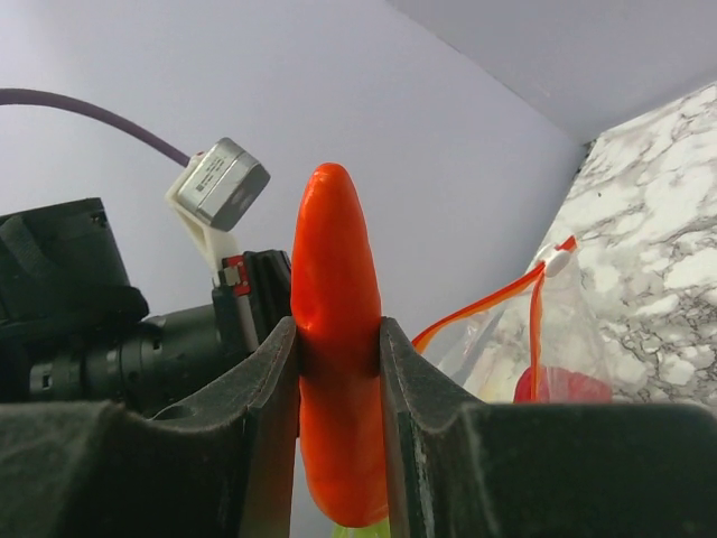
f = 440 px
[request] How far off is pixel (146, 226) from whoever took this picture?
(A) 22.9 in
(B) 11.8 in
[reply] A
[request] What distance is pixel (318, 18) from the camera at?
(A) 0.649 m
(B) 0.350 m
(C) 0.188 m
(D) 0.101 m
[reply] A
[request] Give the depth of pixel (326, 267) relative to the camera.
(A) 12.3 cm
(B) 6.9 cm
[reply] A
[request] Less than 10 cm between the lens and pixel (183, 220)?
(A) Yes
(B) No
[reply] B
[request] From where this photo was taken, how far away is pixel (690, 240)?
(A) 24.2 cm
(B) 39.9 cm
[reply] B
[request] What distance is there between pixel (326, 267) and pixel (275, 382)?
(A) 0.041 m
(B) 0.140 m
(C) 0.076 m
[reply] A
